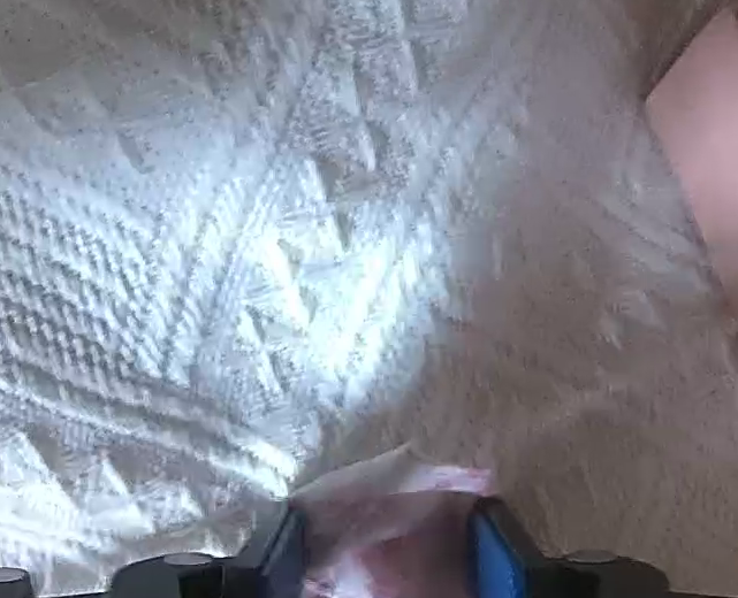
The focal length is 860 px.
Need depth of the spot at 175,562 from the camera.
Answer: 9.9 cm
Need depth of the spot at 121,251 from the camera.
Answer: 12.4 cm
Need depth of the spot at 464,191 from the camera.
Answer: 13.3 cm
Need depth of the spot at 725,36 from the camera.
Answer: 12.6 cm
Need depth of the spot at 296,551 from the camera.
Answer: 12.6 cm
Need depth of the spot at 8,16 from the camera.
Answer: 9.4 cm
